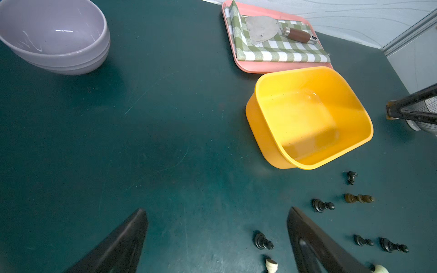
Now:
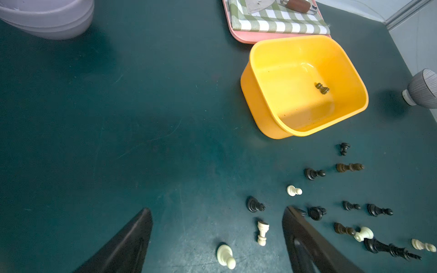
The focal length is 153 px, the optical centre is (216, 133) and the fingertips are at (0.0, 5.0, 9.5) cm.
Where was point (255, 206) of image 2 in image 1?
[263, 243]
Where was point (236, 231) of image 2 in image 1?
[243, 270]
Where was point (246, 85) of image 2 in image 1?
[251, 115]
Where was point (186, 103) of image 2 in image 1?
[192, 133]
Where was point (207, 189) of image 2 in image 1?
[213, 224]
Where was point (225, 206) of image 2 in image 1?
[231, 242]
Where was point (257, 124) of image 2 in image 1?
[262, 153]
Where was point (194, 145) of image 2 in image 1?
[200, 176]
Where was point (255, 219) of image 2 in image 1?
[263, 256]
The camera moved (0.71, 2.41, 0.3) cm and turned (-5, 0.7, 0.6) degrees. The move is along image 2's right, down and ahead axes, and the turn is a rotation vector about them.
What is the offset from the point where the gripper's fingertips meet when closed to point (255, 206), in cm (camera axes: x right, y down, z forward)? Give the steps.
Same point in image 1: (263, 243)
Lens distortion: small, but non-square pixels can throw off triangulation
Depth by eye ≈ 22.3 cm
Right of the camera ≈ 5.7 cm
Down from the camera ≈ 10.0 cm
Offset = (right, down, depth) - fingertips = (5.7, 10.0, 22.3) - (0.0, 5.0, 9.5) = (5.7, 5.0, 12.8) cm
If I closed now, would that point be between the fingertips? no
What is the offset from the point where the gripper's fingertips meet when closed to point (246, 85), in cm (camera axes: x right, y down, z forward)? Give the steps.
Same point in image 1: (251, 115)
Lens distortion: small, but non-square pixels can throw off triangulation
Depth by eye ≈ 26.6 cm
Right of the camera ≈ 5.3 cm
Down from the camera ≈ -7.7 cm
Offset = (right, down, depth) - fingertips = (5.3, -7.7, 26.6) - (0.0, 5.0, 9.5) = (5.3, -12.7, 17.1) cm
If I closed now, would that point be between the fingertips? no
